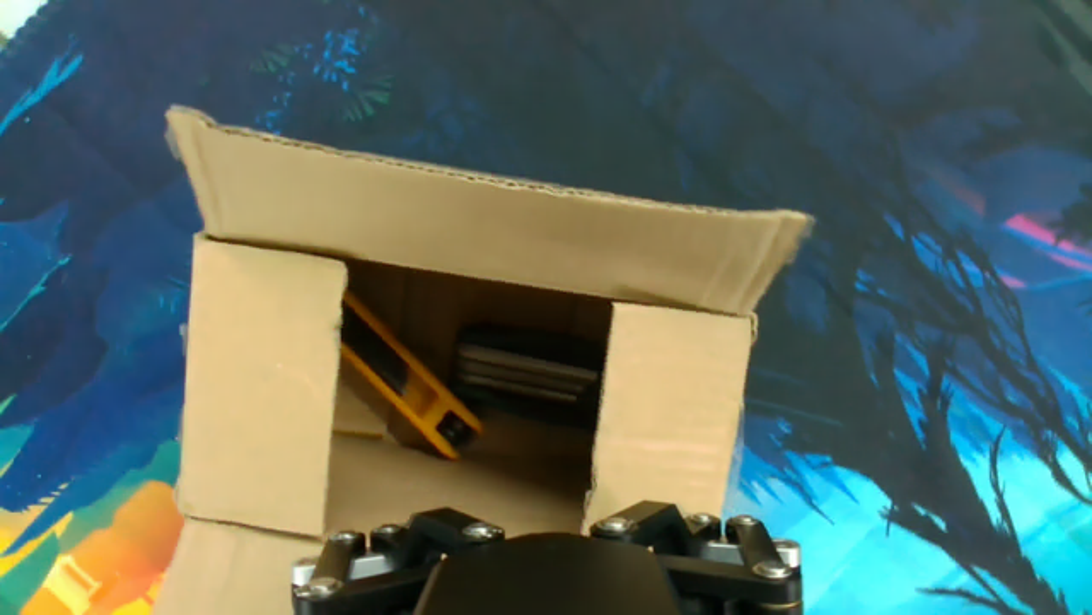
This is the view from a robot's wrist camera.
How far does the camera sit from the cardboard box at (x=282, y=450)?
roughly 0.283 metres
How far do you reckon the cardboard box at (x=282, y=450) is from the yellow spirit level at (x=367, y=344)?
roughly 0.130 metres
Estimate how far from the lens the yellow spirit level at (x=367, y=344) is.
roughly 0.408 metres
